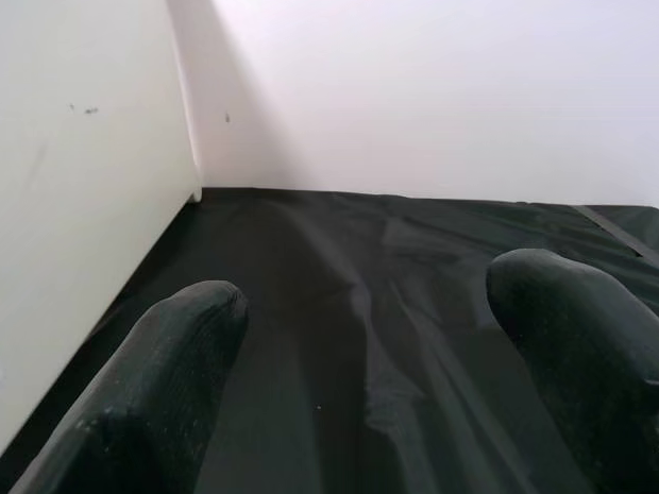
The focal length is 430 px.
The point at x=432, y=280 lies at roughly 40.6 centimetres from the camera.
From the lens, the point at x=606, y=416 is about 6.5 centimetres away.
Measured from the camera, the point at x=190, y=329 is 7.5 centimetres away.
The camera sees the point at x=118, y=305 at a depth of 34.7 centimetres.
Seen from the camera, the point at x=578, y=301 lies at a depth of 7.3 centimetres.
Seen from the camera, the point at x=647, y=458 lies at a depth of 6.0 centimetres.
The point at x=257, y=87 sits 54.0 centimetres from the camera.
